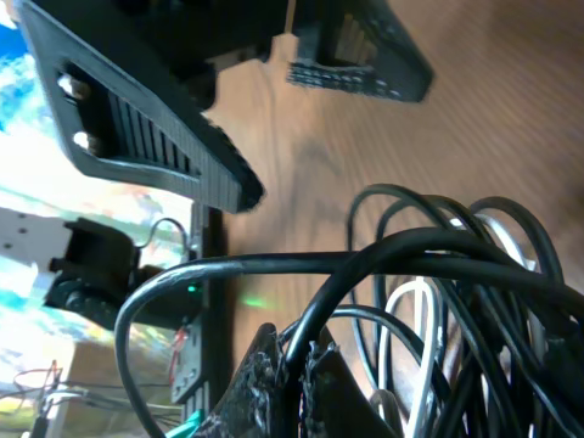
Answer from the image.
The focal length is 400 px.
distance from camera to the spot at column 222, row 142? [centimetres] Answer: 10.7
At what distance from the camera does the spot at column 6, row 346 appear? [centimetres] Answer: 133.6
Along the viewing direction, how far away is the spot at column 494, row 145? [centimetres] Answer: 20.3
